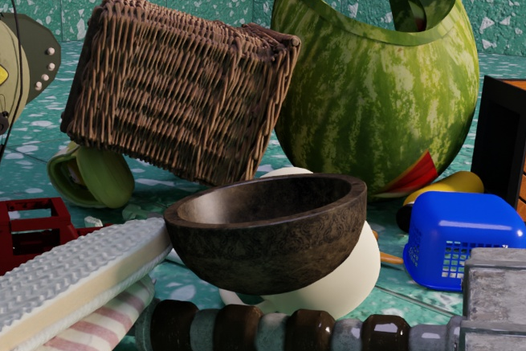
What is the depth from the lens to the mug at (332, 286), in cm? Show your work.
Opposite edges: (219, 290), (372, 290)
Physical span parallel to the image plane ≈ 11.3 cm
Span in the image = 372 − 219 = 153 px
Focal length ≈ 740 px
Distance from the camera = focal length × physical span / span in the image = 740 × 11.3 / 153 = 54.7 cm
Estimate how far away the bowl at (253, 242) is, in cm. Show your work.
Opposite edges: (170, 241), (367, 202)
Physical span parallel to the image plane ≈ 12.2 cm
Span in the image = √((367 − 170)² + (241 − 202)²) = 201 px
Distance from the camera = focal length × physical span / span in the image = 740 × 12.2 / 201 = 44.9 cm
